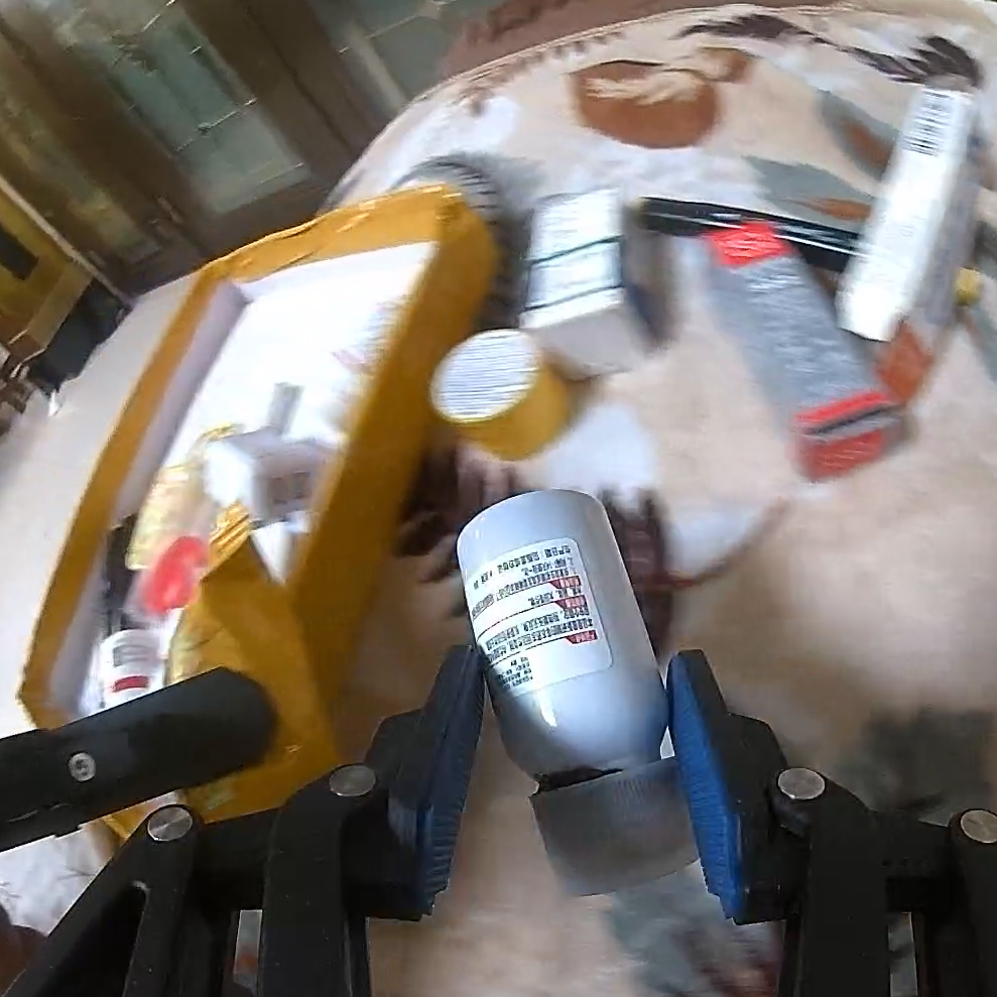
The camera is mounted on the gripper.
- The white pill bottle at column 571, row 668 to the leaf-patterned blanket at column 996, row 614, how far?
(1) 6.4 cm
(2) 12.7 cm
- 2
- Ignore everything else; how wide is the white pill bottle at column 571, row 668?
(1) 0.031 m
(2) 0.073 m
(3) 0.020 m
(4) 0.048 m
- 1
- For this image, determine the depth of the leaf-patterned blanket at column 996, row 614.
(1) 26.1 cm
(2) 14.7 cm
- 2
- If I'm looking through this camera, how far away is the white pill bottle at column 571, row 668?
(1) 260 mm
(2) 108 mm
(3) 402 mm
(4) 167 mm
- 2
